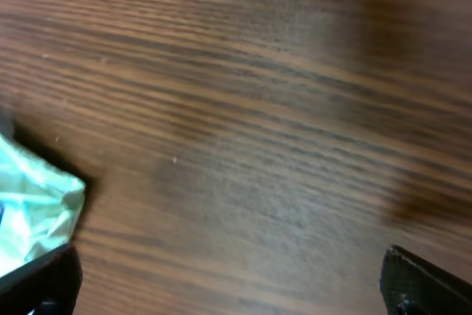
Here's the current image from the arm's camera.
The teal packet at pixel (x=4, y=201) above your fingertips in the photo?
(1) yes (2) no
1
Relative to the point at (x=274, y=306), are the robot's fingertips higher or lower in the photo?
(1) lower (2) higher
2
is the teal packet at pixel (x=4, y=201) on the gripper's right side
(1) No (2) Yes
1
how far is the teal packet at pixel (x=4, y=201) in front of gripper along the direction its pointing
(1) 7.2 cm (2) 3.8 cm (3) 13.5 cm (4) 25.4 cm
2
